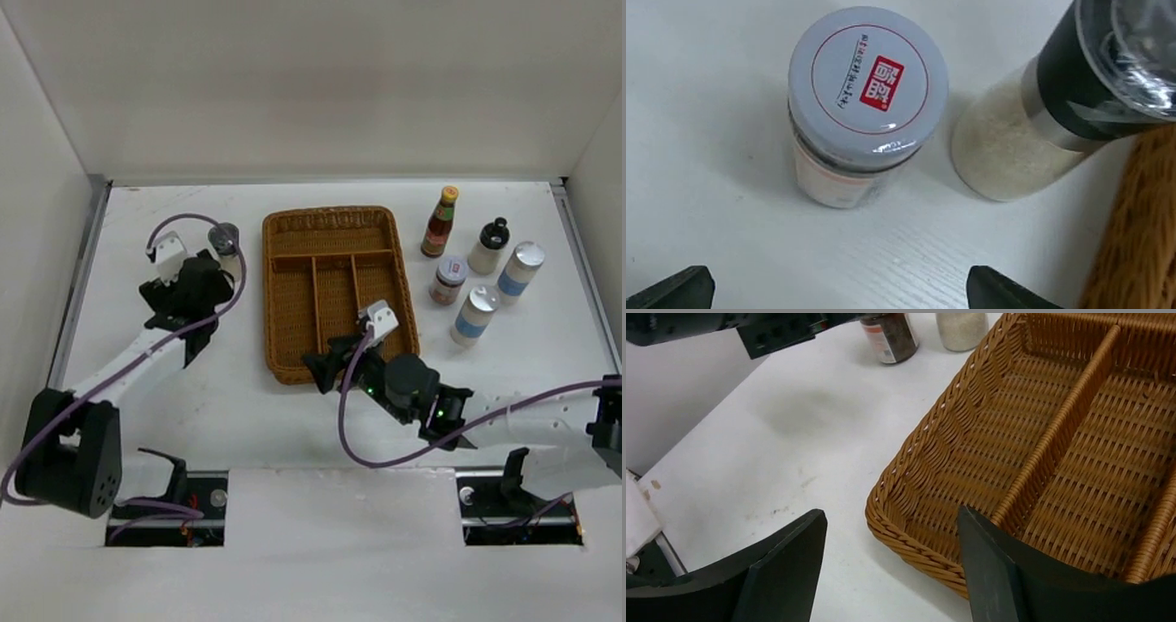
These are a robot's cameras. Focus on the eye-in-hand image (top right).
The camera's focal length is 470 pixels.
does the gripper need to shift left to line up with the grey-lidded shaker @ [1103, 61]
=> no
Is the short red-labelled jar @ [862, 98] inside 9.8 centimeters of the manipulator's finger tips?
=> yes
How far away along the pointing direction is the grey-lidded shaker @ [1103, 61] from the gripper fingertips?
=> about 5.4 centimeters
